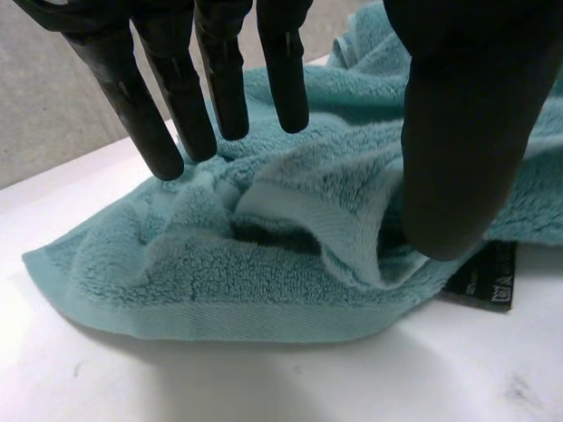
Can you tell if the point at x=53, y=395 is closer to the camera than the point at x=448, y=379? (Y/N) N
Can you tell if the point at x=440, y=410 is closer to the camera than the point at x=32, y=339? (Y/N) Y
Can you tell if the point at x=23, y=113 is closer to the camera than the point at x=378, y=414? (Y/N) N
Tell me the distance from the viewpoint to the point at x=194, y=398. 21.4 cm
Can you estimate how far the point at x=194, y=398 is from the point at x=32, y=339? 15.4 cm
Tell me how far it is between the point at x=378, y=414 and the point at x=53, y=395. 20.6 cm
